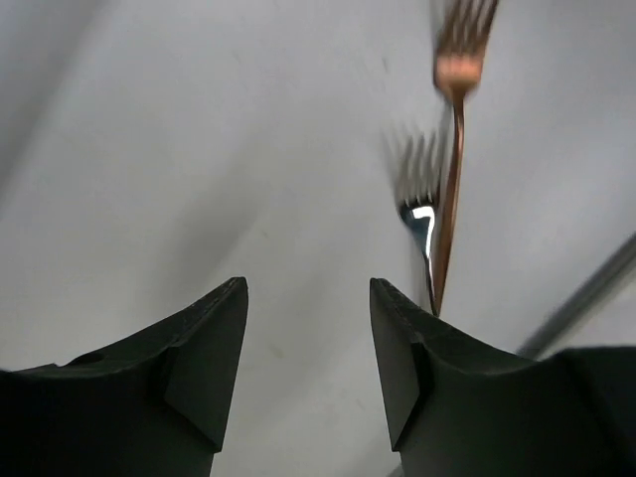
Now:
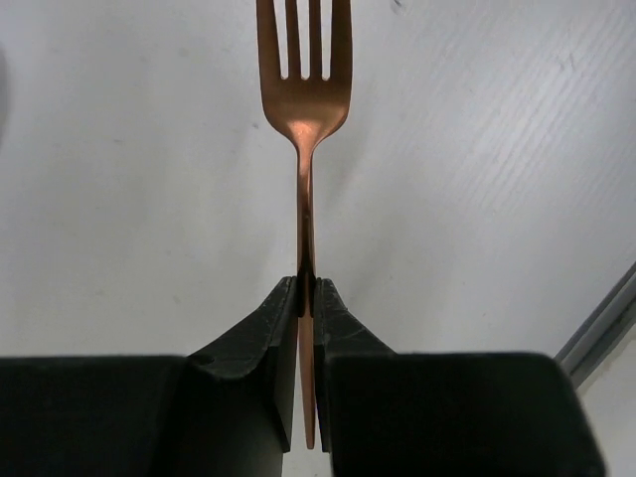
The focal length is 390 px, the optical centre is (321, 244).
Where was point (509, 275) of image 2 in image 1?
[552, 245]
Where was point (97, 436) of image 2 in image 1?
on the gripper
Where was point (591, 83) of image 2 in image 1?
out of view
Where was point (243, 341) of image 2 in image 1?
on the gripper
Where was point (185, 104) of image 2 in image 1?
[328, 56]
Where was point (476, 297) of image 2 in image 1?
[525, 261]
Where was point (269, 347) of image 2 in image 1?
on the gripper
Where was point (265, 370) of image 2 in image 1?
on the gripper
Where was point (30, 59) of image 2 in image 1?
out of view
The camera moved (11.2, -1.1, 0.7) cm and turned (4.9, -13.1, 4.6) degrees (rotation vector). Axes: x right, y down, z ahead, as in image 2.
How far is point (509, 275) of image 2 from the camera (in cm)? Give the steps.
In image 1: (552, 245)
Lens distortion: small
Corrected for the turn = (552, 245) rotated by (-4.9, 13.1, -4.6) degrees = (695, 256)
Disparity in x = 695 - 509 = 186 px
Pixels from centre = 695 - 321 = 374 px
Depth = (focal length * move right - pixels from centre * move ahead) / disparity = (390 * 11.2 - 374 * 0.7) / 186 = (4368 - 261.8) / 186 = 4106.2 / 186 = 22.1 cm
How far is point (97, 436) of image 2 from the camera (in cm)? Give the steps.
In image 1: it moves with the camera, so can't triangulate
Depth by eye ≈ 3.0 cm
